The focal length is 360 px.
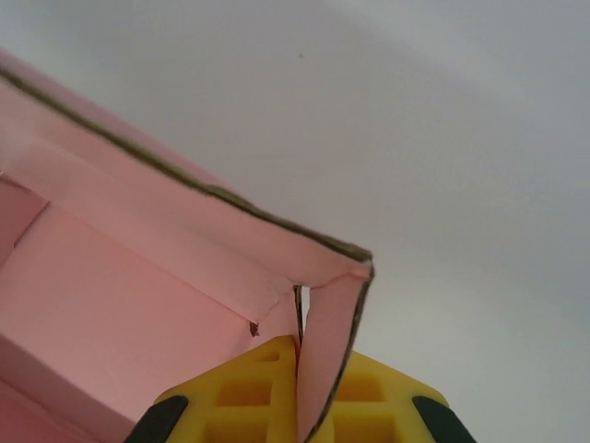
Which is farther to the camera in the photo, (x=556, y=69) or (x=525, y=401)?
(x=556, y=69)

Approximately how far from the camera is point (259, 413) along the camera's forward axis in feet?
0.197

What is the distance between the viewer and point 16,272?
198 millimetres

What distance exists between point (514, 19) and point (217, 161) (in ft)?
0.745

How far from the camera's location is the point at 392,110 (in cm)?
23.4

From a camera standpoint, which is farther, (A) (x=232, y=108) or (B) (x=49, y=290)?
(A) (x=232, y=108)

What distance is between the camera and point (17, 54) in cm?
23.1

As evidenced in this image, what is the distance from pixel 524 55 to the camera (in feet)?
0.799

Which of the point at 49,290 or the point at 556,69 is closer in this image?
the point at 49,290

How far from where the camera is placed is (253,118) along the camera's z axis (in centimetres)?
23.0

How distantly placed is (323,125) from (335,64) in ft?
0.144

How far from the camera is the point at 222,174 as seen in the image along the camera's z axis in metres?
0.223

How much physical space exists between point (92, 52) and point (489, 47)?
0.266 m

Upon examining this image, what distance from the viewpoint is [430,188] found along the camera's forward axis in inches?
8.91

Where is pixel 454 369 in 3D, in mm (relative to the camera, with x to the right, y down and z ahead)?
(92, 87, 209)

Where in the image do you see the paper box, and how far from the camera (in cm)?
(138, 323), 20.0 cm

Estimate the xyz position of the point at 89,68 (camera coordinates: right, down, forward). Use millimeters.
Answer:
(-135, -99, 232)

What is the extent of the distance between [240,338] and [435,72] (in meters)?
0.211
